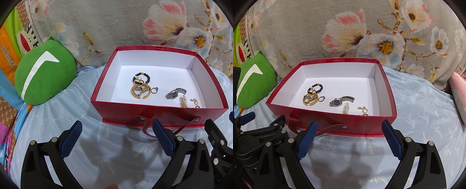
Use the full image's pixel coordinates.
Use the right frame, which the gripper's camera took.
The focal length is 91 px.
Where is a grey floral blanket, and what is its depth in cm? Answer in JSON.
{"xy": [364, 36], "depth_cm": 28.4}
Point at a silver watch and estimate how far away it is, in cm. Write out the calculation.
Pixel: (341, 100)
Edges: (329, 104), (354, 98)
Apparent size = sqrt((354 - 329)**2 + (104 - 98)**2) = 26 px
Actual size ~ 8.1 cm
Depth = focal length * actual size / apparent size = 91 * 8.1 / 26 = 28.4 cm
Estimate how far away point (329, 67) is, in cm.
35.1
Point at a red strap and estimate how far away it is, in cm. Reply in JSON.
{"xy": [326, 129], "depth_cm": 17.3}
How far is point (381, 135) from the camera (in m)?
0.206
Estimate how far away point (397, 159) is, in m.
0.151
